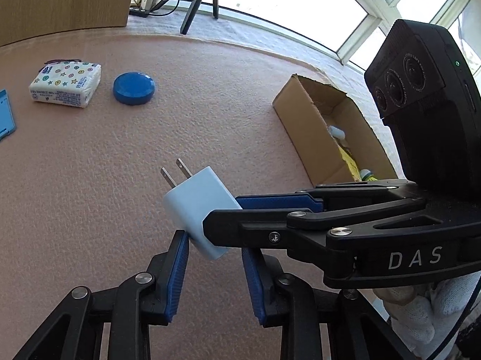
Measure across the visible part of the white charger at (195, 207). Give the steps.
True size: about 3.7 cm
Edge pixels: (175, 224), (224, 186)
Size in pixels = sqrt((224 - 175)^2 + (224 - 186)^2) = 62 px
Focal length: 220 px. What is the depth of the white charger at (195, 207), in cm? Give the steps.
Distance = focal length * true size / size in pixels = 220 * 3.7 / 62 = 13.1 cm
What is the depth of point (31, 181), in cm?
14.1
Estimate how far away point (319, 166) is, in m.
0.249
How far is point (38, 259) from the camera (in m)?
0.118
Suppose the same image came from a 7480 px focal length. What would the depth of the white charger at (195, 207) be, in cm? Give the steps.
Distance = focal length * true size / size in pixels = 7480 * 3.7 / 62 = 446.4 cm
